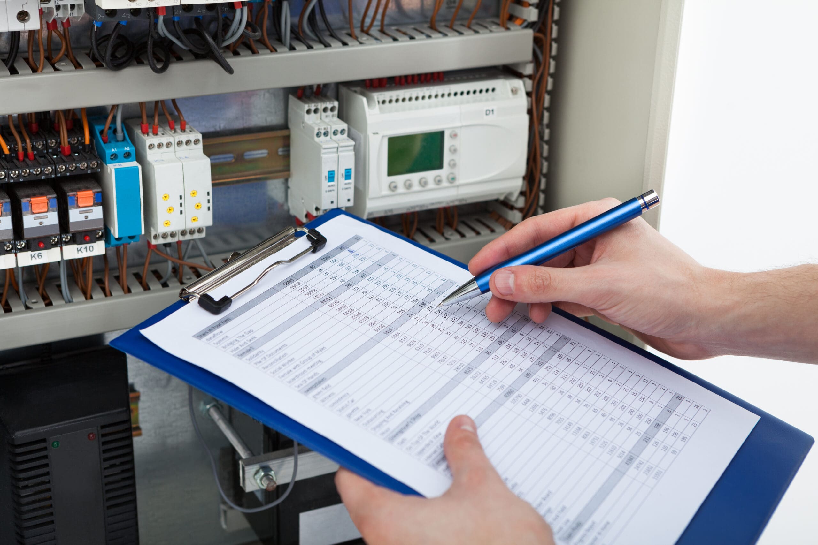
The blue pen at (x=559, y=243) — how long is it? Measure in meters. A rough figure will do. Roughly 0.14 m at its longest.
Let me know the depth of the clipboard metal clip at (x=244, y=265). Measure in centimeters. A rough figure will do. It's 72 cm away.
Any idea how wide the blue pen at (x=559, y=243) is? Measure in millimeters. Looks like 10 mm.
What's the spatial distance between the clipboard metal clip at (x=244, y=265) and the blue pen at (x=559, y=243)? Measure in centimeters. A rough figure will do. Approximately 19 cm.
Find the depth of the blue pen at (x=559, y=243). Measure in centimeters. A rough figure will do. The camera is 71 cm from the blue pen at (x=559, y=243).
